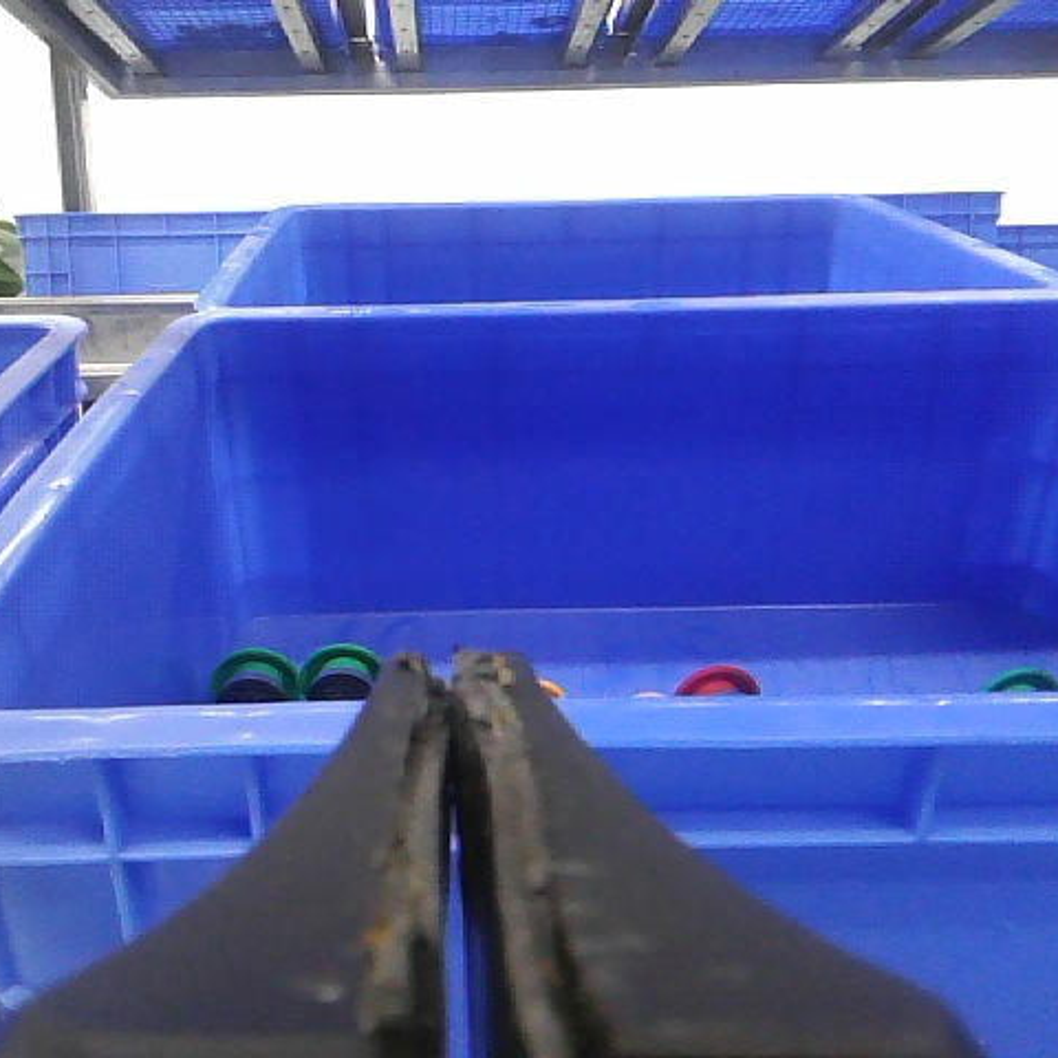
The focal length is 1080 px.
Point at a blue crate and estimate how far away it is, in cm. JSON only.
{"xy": [682, 247], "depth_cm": 81.0}
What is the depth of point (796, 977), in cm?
5.9
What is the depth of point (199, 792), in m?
0.21
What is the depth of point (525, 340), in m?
0.49
